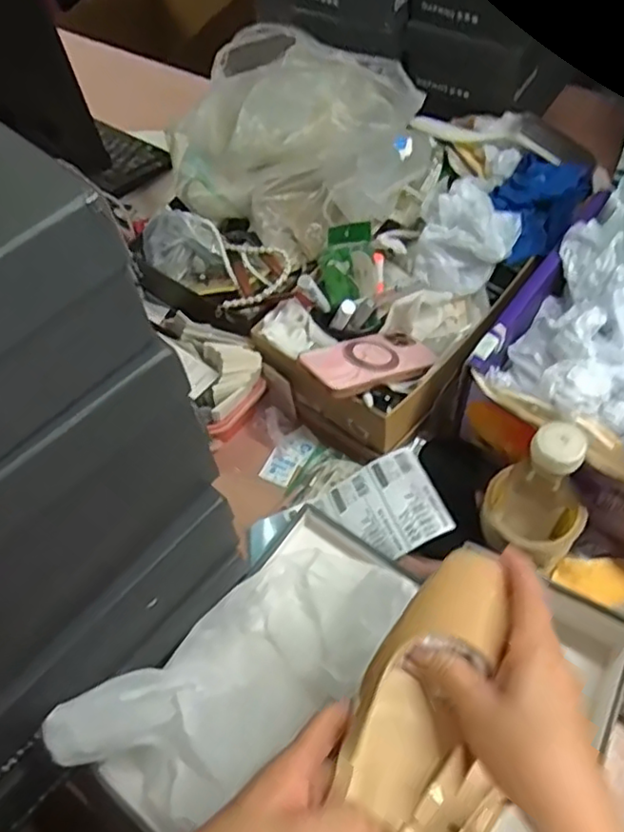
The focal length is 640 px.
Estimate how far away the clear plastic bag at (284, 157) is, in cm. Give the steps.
Endpoints: (214, 59), (429, 166)
Actual span ≈ 28.7 cm
Apparent span = sqrt((429 - 214)^2 + (166 - 59)^2) = 240 px
Distance from the camera = focal length * actual span / apparent span = 640 * 28.7 / 240 = 76.5 cm
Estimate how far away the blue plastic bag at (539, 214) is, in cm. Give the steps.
Endpoints: (527, 153), (527, 259)
Actual span ≈ 12.2 cm
Apparent span = 259 - 153 = 106 px
Distance from the camera = focal length * actual span / apparent span = 640 * 12.2 / 106 = 73.7 cm
